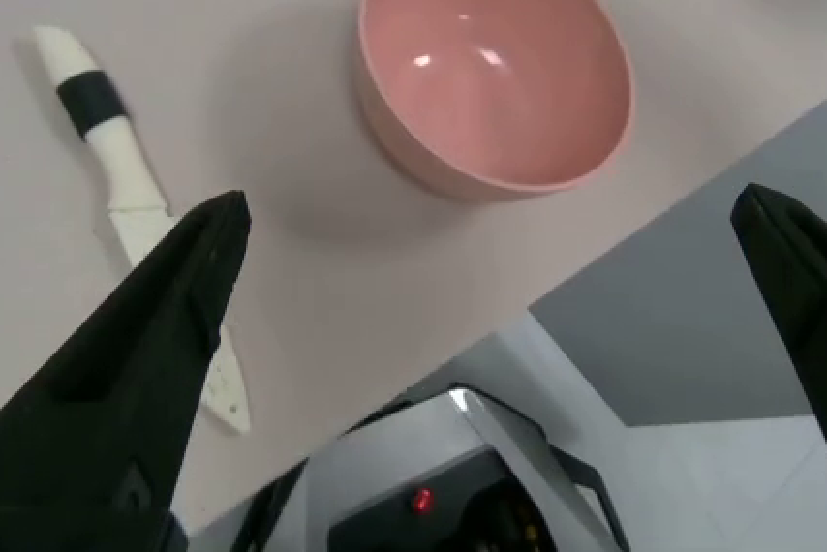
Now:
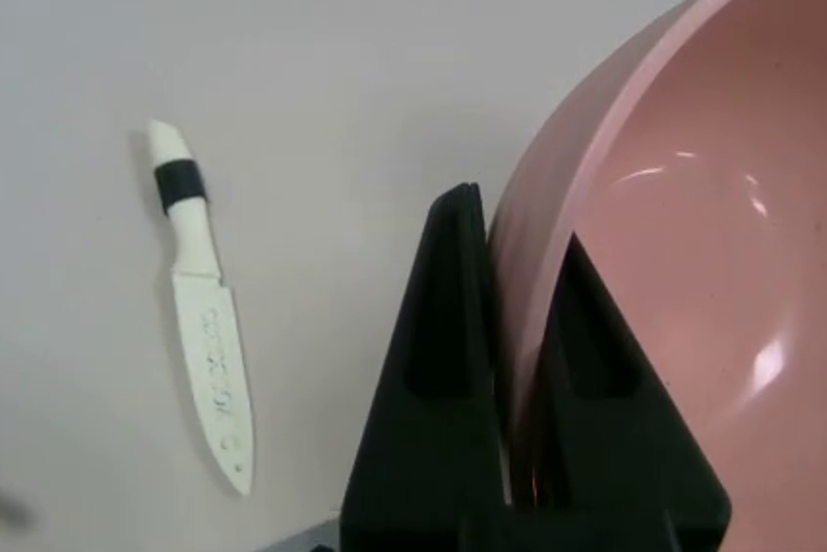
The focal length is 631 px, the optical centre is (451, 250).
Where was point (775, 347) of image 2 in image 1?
hidden
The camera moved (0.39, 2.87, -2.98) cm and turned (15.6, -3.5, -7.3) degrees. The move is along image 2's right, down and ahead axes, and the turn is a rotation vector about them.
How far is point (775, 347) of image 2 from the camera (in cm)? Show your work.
In image 1: hidden, so can't triangulate
Depth: about 16.4 cm
